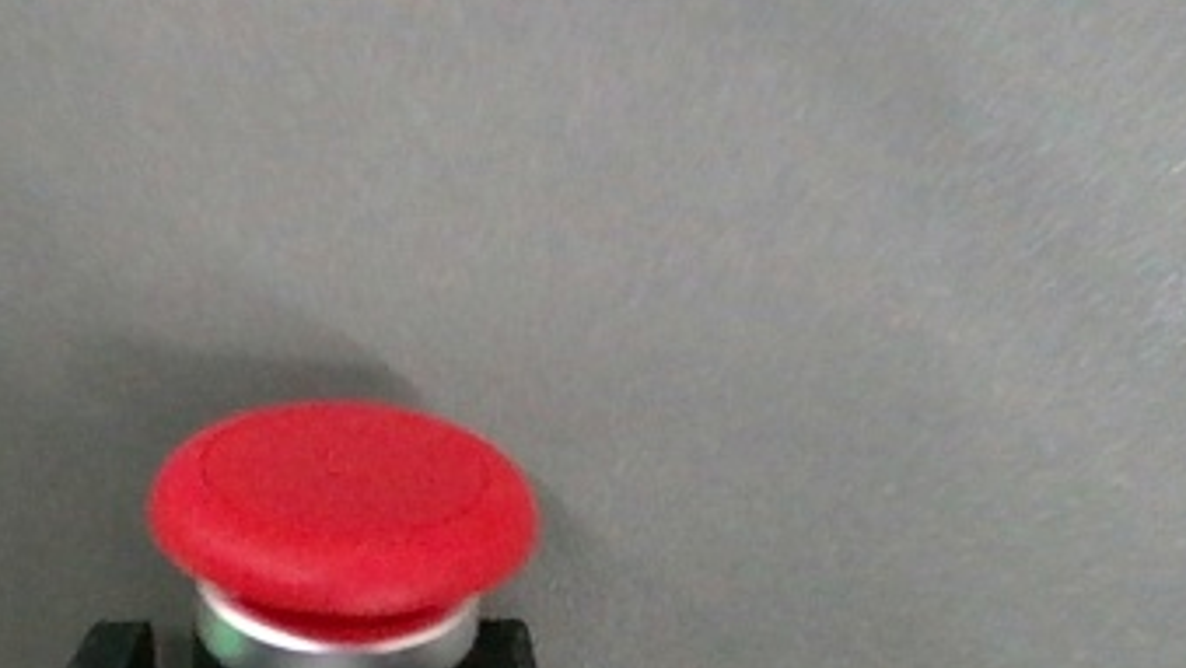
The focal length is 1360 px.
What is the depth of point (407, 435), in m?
0.151
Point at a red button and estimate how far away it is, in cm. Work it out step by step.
Pixel: (351, 519)
Endpoints: (152, 522), (537, 522)
Span in pixels = 537 - 152 = 385 px
True span ≈ 3.9 cm
Depth = focal length × true span / span in pixels = 1360 × 3.9 / 385 = 13.8 cm
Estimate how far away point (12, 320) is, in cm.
16.4
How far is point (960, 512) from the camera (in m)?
0.162
